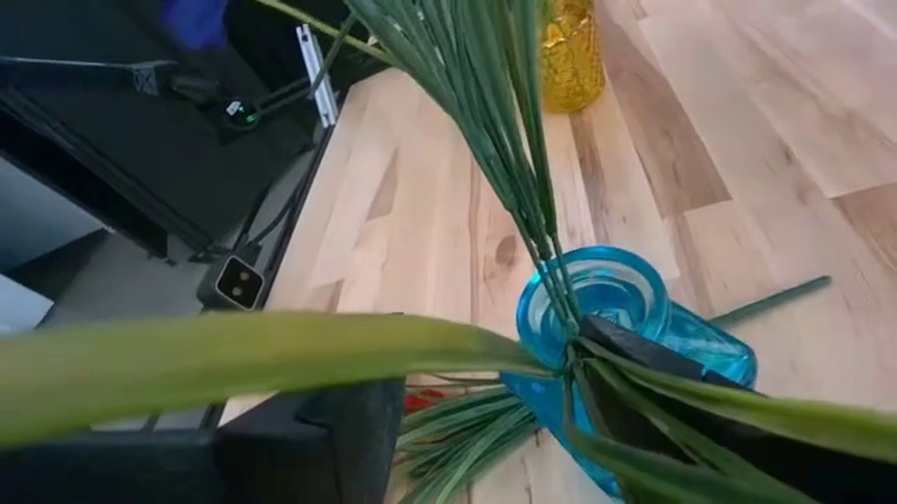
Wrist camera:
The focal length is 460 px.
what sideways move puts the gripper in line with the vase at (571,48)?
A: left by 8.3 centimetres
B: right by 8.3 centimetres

B

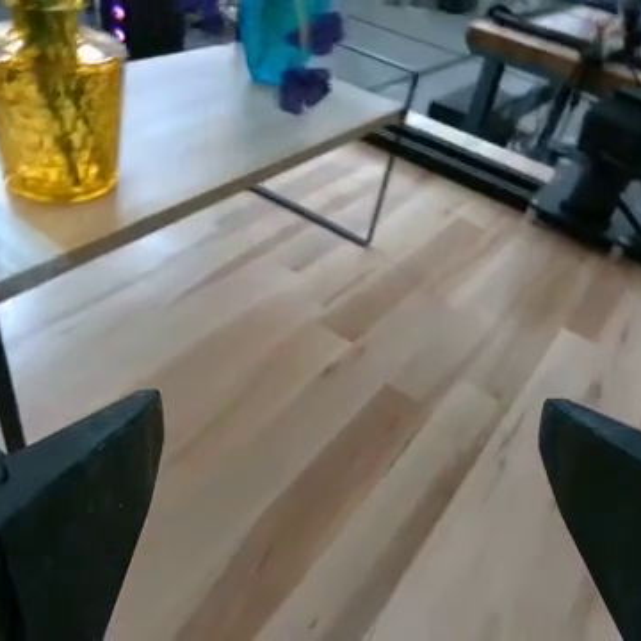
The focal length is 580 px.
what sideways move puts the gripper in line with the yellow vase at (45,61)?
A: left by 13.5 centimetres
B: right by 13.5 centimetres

A

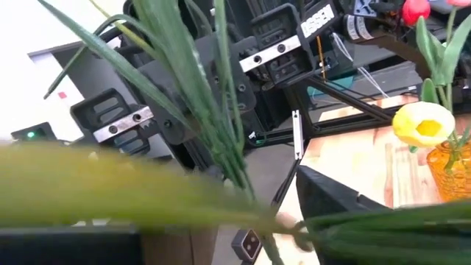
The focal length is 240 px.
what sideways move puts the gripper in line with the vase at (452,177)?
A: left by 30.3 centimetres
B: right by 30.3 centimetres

B

